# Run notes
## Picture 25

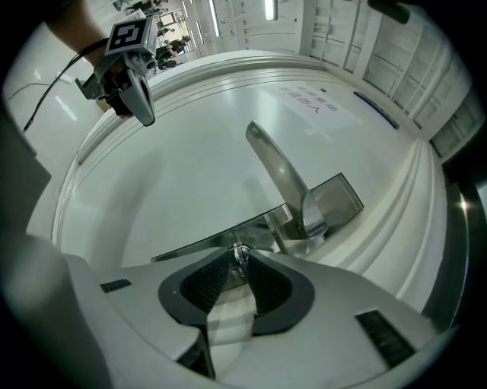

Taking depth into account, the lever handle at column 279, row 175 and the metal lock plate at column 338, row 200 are 13 centimeters apart.
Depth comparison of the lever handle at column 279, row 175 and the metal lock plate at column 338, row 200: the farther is the metal lock plate.
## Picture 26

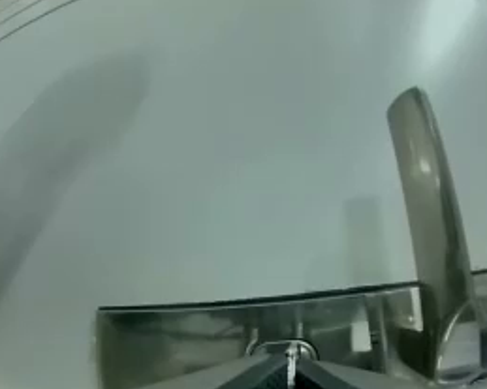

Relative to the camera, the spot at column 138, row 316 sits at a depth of 18 centimeters.
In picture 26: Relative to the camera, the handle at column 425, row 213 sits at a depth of 10 centimeters.
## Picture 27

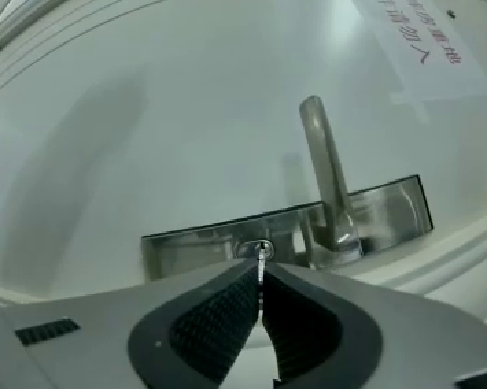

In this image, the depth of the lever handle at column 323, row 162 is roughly 16 centimeters.
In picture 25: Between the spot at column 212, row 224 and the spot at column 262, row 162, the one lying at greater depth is the spot at column 212, row 224.
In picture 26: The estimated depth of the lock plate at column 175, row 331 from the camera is 17 centimeters.
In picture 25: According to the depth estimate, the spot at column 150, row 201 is 18 centimeters from the camera.
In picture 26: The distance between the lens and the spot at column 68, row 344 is 19 centimeters.
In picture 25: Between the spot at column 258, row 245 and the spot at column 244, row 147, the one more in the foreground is the spot at column 258, row 245.
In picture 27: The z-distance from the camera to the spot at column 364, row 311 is 6 centimeters.
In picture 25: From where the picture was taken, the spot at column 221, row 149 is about 21 centimeters away.
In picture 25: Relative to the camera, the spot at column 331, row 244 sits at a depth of 12 centimeters.
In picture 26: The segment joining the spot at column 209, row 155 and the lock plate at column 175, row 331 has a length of 13 centimeters.
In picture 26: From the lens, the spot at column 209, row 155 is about 22 centimeters away.
